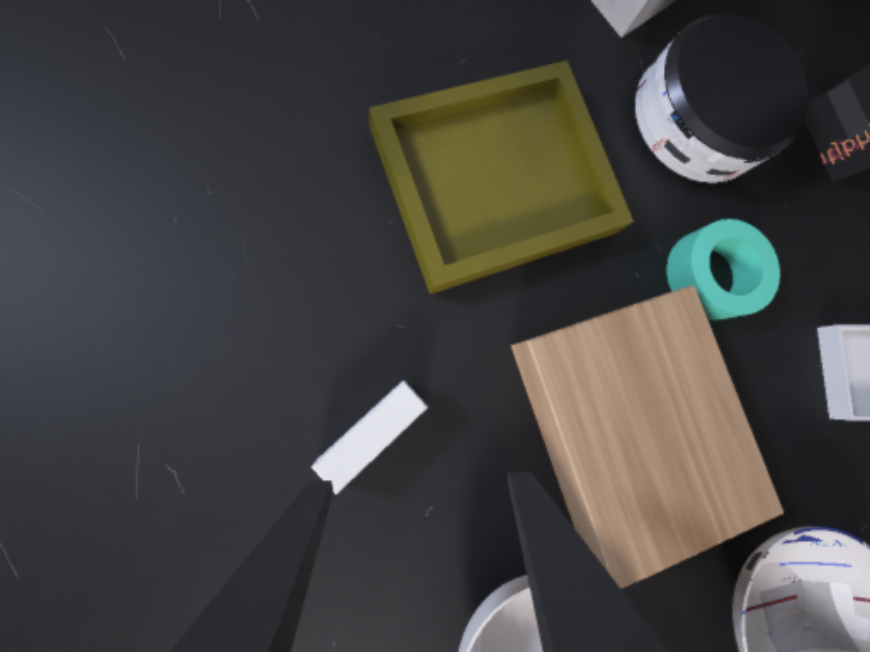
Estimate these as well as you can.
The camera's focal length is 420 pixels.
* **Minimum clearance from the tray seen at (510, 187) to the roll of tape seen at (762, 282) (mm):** 35 mm
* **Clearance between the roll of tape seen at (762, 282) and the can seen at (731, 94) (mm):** 29 mm
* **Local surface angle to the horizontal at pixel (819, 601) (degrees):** 34 degrees
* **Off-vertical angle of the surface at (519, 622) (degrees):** 90 degrees
